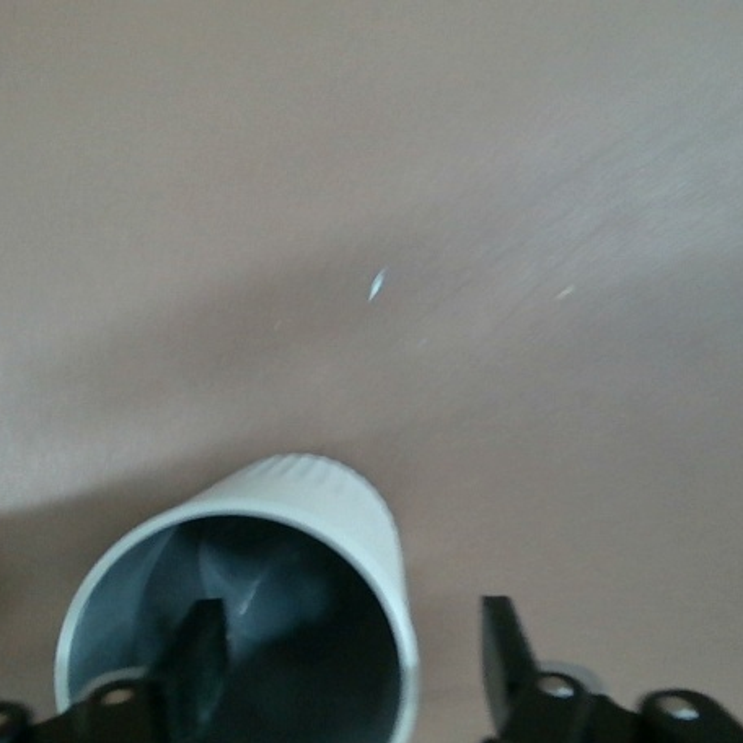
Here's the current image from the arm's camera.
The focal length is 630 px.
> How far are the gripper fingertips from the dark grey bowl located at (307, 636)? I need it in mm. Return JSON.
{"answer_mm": 57}
